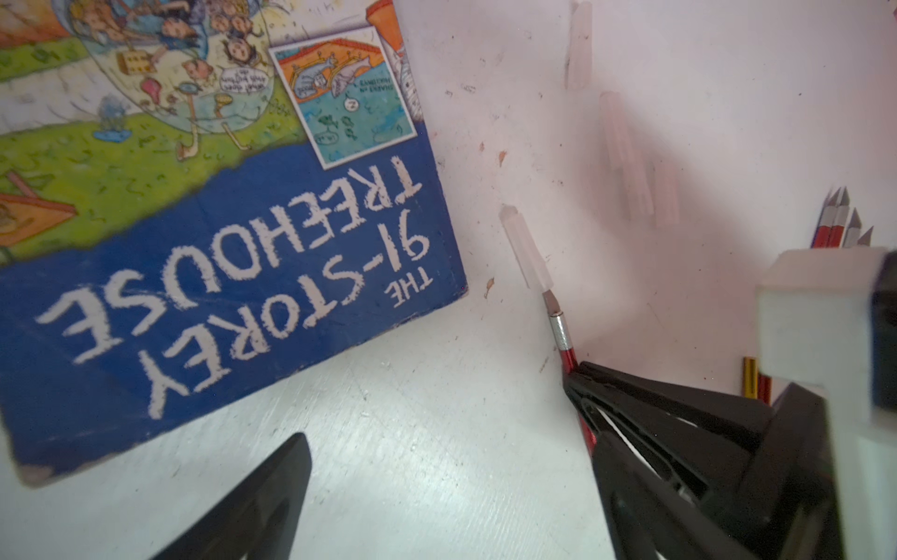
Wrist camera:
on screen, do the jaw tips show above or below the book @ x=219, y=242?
below
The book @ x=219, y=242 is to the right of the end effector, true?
no
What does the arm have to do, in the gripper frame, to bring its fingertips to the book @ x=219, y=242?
6.9 cm to the left, 5.4 cm up, 2.5 cm forward
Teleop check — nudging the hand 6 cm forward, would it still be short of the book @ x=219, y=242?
no
